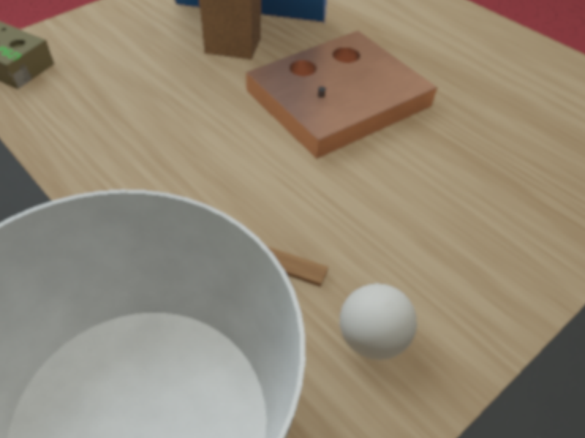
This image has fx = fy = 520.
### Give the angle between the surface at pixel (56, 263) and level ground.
~83 deg

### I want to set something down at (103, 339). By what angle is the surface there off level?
~0 deg

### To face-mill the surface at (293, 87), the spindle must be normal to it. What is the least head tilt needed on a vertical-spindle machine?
~0 deg

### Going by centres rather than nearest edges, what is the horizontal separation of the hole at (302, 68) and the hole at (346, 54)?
~1.6 in

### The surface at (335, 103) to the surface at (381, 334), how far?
~8.0 in

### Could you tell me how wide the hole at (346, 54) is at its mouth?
~0.9 in

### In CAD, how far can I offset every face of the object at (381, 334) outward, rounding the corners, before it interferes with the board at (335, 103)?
~5.1 in

